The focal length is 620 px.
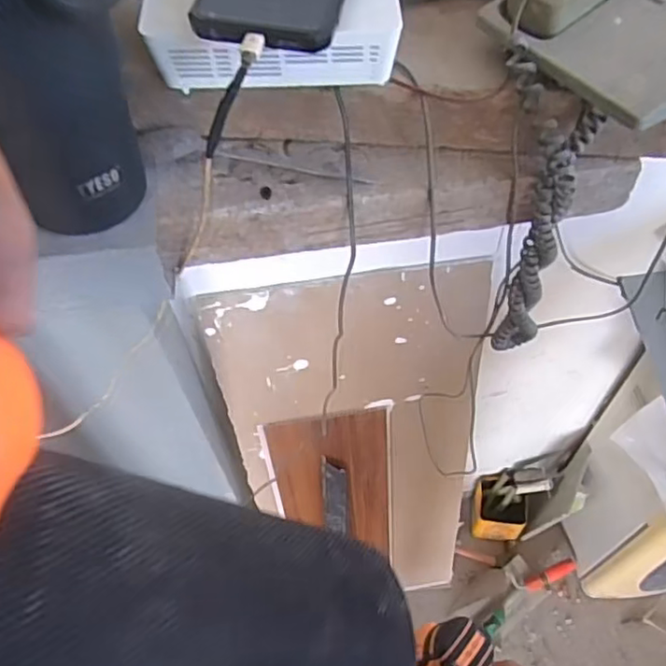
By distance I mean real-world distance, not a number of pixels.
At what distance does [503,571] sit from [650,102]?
1.253 m

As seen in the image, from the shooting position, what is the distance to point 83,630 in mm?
146

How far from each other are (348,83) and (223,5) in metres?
0.086

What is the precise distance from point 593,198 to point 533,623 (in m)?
1.189

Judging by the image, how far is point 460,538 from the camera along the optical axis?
4.862 ft

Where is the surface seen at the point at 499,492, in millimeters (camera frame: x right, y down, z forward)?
(395, 380, 1415)

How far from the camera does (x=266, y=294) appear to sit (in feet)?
2.672

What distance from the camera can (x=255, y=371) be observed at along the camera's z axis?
2.971ft

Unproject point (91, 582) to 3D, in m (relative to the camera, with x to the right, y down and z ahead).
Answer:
(-0.060, 0.062, 0.153)

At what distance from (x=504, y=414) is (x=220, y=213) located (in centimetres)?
105.7

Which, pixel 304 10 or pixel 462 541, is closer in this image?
pixel 304 10

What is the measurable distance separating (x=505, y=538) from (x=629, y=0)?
1230 mm

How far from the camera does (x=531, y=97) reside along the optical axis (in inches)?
16.38

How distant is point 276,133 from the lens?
45.6 centimetres

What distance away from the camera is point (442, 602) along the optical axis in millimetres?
1415

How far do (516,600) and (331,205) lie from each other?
48.45 inches

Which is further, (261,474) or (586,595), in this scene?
(586,595)

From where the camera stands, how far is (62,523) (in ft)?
0.520

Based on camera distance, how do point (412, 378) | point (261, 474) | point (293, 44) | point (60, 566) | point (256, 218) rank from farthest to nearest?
point (261, 474)
point (412, 378)
point (256, 218)
point (293, 44)
point (60, 566)

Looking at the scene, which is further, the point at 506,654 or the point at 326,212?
the point at 506,654

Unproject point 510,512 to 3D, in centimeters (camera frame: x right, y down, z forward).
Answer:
(41.9, 42.4, 140.2)

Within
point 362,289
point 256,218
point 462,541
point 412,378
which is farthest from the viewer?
point 462,541

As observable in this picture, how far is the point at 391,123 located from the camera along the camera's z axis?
445mm
